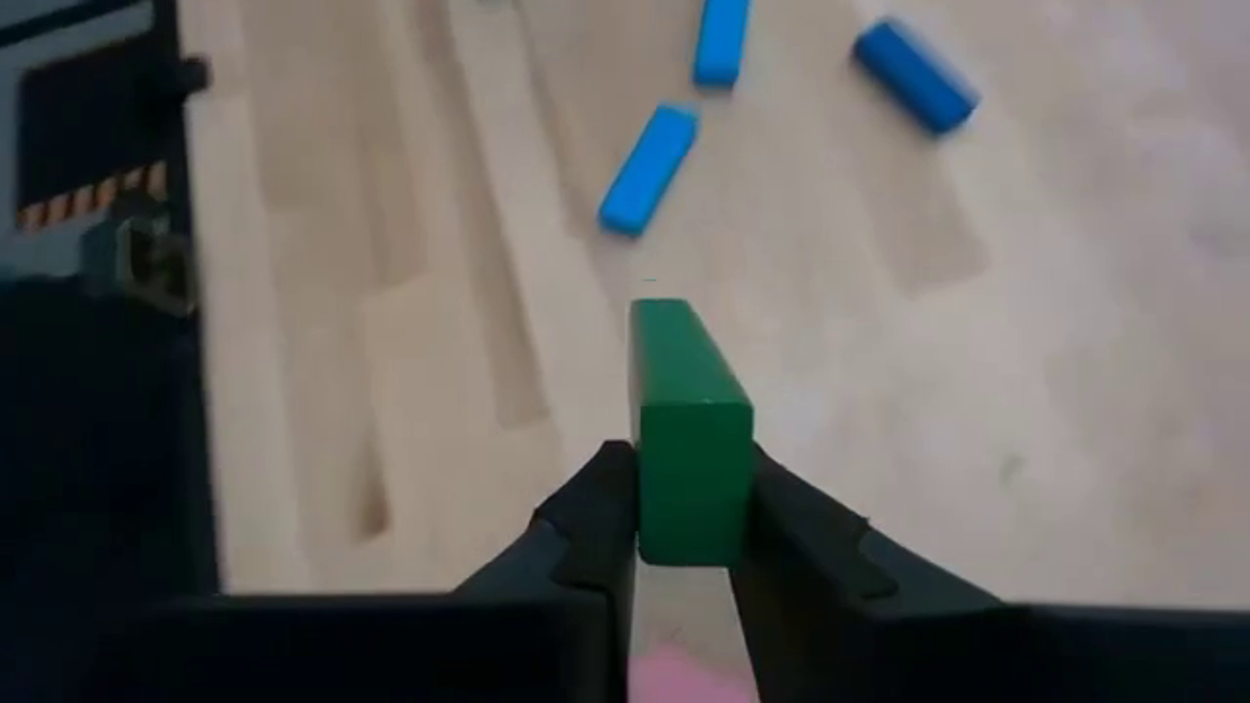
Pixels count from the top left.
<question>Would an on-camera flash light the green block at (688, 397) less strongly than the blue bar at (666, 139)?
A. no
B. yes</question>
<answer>A</answer>
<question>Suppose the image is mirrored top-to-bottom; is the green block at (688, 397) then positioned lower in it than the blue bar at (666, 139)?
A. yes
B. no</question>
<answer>B</answer>
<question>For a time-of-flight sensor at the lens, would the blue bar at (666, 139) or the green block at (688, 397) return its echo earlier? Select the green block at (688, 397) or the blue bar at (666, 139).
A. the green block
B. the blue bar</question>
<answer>A</answer>
